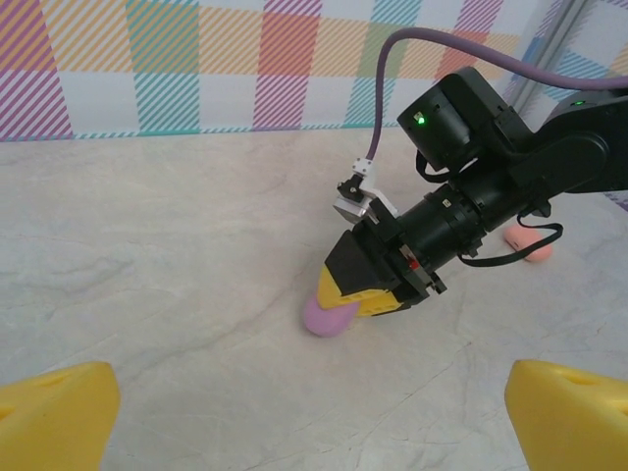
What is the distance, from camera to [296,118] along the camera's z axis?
0.66 meters

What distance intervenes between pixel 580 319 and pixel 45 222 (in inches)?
23.78

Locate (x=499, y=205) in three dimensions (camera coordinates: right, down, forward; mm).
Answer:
(151, -25, 302)

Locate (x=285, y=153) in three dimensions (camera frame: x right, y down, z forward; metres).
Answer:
(-0.035, -0.126, 0.583)

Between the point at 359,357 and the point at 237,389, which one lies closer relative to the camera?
the point at 237,389

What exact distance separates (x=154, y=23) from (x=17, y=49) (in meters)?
0.16

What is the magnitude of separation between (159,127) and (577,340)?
61.2 cm

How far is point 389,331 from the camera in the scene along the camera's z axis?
0.38 m

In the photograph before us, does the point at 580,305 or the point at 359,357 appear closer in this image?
the point at 359,357

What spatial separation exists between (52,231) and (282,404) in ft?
0.96

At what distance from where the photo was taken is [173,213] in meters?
0.45

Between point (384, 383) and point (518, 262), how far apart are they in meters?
0.28

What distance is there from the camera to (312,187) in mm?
532

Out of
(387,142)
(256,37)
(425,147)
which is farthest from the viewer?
(387,142)

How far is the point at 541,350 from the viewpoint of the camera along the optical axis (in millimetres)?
400

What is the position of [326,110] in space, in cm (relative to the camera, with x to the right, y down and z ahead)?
(3.1, -22.3, 67.8)

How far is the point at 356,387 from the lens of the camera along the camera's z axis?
333 millimetres

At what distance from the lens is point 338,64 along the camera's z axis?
626 mm

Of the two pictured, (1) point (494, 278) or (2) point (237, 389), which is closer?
(2) point (237, 389)

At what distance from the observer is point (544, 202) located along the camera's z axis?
0.28 metres

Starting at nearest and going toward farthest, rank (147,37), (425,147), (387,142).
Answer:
(425,147) < (147,37) < (387,142)

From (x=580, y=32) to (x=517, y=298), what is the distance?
61.2 cm

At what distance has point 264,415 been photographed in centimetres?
30.2
